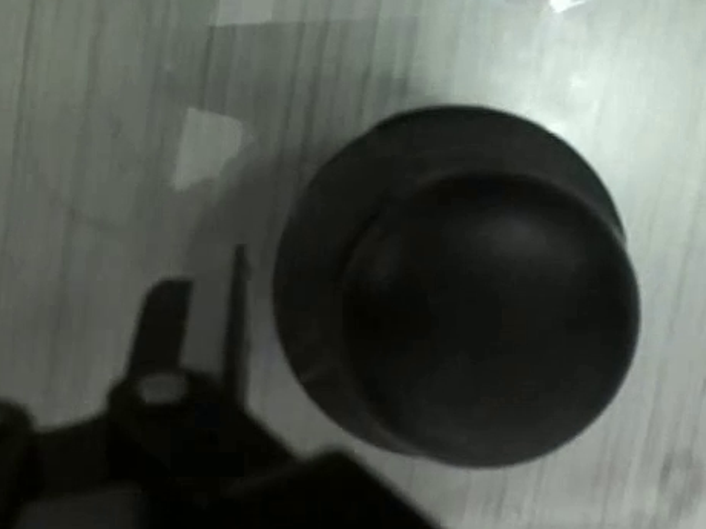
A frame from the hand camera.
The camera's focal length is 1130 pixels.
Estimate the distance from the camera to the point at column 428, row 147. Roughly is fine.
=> 0.18 m
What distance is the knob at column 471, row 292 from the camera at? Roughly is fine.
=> 0.17 m
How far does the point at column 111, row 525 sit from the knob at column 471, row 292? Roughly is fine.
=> 0.07 m
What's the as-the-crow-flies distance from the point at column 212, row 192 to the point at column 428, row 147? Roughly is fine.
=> 0.05 m
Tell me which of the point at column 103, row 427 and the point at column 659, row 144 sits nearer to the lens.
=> the point at column 103, row 427
